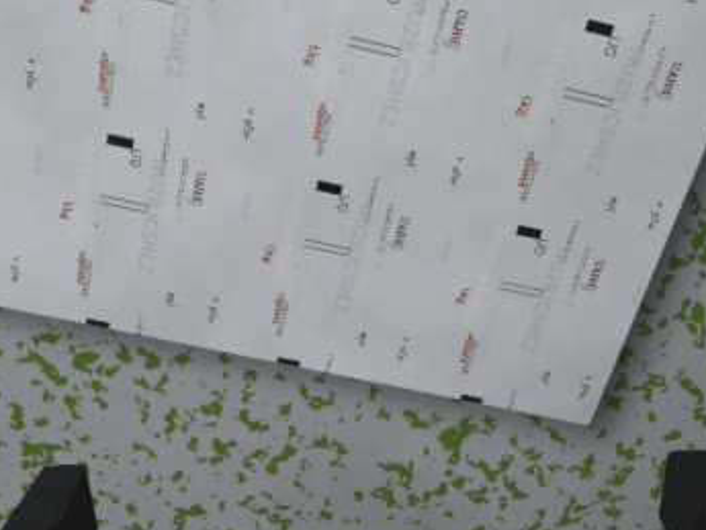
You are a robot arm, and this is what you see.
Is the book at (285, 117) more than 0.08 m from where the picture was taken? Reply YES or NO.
YES
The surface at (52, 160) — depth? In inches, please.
Looks like 8 in.
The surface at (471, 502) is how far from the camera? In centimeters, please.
Somewhere near 28 cm.
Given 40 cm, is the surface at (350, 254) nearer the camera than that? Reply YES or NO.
YES
